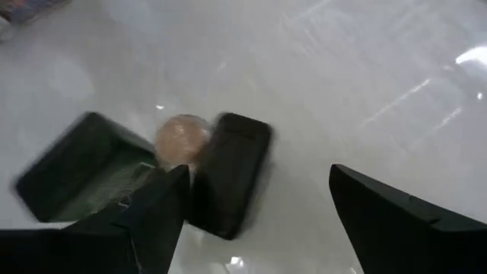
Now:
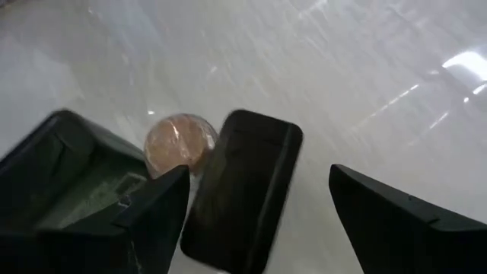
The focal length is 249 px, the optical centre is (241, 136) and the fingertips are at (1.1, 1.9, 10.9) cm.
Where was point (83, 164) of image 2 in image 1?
[107, 154]
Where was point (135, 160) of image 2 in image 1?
[147, 151]
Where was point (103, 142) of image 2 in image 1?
[123, 138]
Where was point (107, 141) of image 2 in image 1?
[126, 137]
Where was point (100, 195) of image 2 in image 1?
[117, 179]
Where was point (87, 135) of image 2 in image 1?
[110, 132]
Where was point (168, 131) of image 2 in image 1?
[173, 128]
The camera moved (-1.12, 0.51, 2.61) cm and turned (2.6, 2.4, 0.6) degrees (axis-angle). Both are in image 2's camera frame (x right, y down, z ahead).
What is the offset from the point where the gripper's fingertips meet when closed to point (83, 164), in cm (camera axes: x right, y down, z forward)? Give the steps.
Same point in image 1: (107, 154)
Lens distortion: small
Without the rotation = (107, 154) rotated by (-2.6, -2.4, -0.6) degrees = (93, 167)
Disparity in x = 93 - 83 = 10 px
Pixels from centre = 93 - 241 = -148 px
Depth = (focal length * move right - pixels from centre * move ahead) / disparity = (249 * (-1.12) - (-148) * 2.61) / 10 = (-278.88 - (-386.28)) / 10 = 107.4 / 10 = 10.7 cm
Right of the camera = (x - centre x) * depth / focal length = (83 - 241) * 10.7 / 249 = -6.8 cm
Down from the camera = (y - centre y) * depth / focal length = (164 - 136) * 10.7 / 249 = 1.2 cm
From the fingertips = (right, down, depth) - fingertips = (-6.8, 1.2, 10.7) - (1.1, 1.9, 10.9) = (-7.9, -0.7, -0.2) cm
Between the fingers? no
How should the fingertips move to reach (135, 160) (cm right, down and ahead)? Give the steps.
Same point in image 1: (147, 151)
Lens distortion: small
Without the rotation = (147, 151) rotated by (-2.6, -2.4, -0.6) degrees = (135, 164)
Disparity in y = 164 - 160 = 4 px, too small to triangulate
Depth ≈ 12.8 cm
Right of the camera = (x - centre x) * depth / focal length = (135 - 241) * 12.8 / 249 = -5.4 cm
Down from the camera = (y - centre y) * depth / focal length = (160 - 136) * 12.8 / 249 = 1.2 cm
From the fingertips = (right, down, depth) - fingertips = (-5.4, 1.2, 12.8) - (1.1, 1.9, 10.9) = (-6.5, -0.7, 1.9) cm
Between the fingers? no
